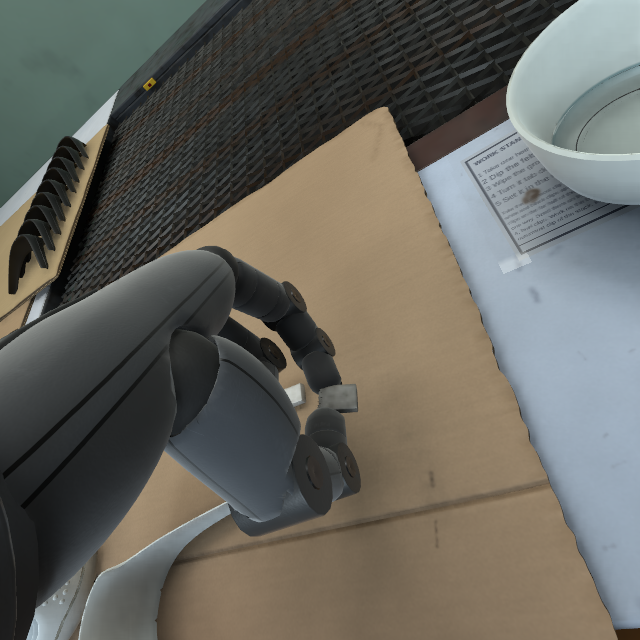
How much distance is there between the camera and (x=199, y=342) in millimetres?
87

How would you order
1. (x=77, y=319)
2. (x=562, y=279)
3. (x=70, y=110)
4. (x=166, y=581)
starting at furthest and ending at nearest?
(x=70, y=110) → (x=166, y=581) → (x=562, y=279) → (x=77, y=319)

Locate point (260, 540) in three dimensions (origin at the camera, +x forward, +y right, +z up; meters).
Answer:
(0.202, -0.032, -0.118)

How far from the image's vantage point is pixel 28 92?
106.4 cm

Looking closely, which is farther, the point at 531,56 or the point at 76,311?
the point at 531,56

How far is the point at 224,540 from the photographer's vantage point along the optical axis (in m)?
0.21

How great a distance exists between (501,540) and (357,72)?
16.63 inches

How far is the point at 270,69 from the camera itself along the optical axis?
554 mm

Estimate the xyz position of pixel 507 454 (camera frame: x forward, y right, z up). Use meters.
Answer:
(0.156, 0.077, -0.055)

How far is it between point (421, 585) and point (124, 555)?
203 millimetres

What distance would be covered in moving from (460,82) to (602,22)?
0.14m

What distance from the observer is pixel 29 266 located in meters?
0.66

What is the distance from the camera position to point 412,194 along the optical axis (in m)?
0.24

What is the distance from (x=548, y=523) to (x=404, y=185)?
0.662 feet

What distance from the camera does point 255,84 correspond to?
0.56m

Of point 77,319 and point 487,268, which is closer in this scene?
point 77,319

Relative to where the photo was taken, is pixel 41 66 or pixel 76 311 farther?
pixel 41 66

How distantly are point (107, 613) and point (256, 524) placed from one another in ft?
0.54

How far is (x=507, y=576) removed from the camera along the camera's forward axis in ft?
0.46

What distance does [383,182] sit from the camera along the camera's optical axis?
26.5 cm

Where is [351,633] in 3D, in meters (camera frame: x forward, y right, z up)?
(0.160, 0.013, -0.132)

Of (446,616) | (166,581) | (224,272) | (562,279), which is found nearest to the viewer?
(224,272)

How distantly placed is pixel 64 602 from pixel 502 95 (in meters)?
0.43
